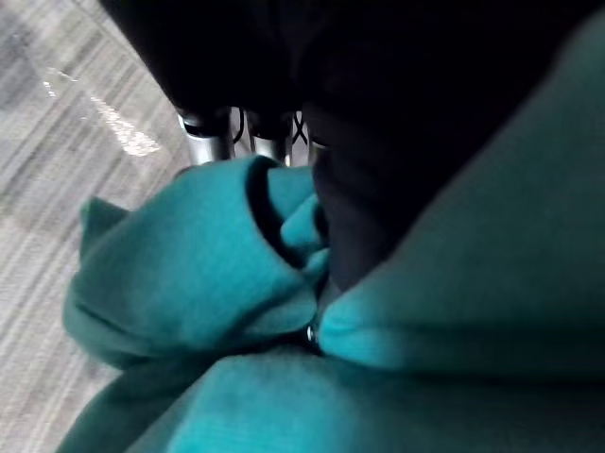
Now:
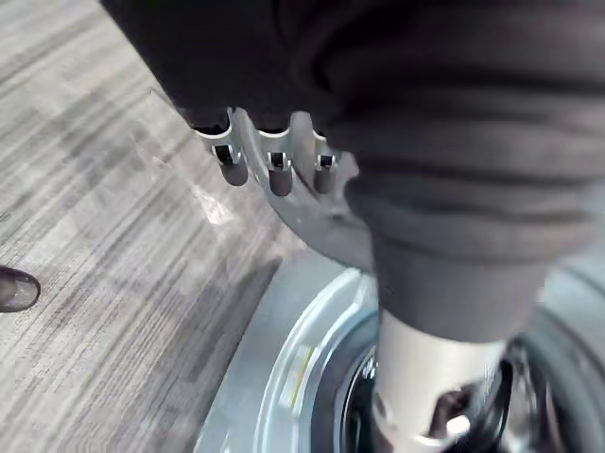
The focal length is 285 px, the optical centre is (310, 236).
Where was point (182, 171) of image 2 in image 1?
[88, 88]
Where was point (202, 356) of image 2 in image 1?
hidden
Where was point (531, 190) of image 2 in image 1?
moved
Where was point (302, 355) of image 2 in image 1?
hidden
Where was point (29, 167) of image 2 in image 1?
out of view
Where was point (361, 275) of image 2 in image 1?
hidden
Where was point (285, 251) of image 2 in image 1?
hidden
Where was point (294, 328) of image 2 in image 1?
hidden
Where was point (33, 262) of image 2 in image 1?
out of view
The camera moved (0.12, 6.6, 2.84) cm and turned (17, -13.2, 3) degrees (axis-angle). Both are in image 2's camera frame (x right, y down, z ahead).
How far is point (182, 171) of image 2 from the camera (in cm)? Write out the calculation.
Match in image 1: (88, 88)
Lens distortion: small
With the camera's turn undone = (88, 88) rotated by (-17, 13.2, -3) degrees = (189, 203)
Shift in y = 203 - 171 = 32 px
Pixels from centre = 203 - 236 = -33 px
Depth = (focal length * move down - pixels from centre * move ahead) / shift = (285 * 6.6 - (-33) * 2.84) / 32 = (1881 - (-93.72)) / 32 = 1974.72 / 32 = 61.7 cm
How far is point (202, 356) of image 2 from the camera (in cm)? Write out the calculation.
Match in image 1: hidden, so can't triangulate
Depth ~ 58.6 cm
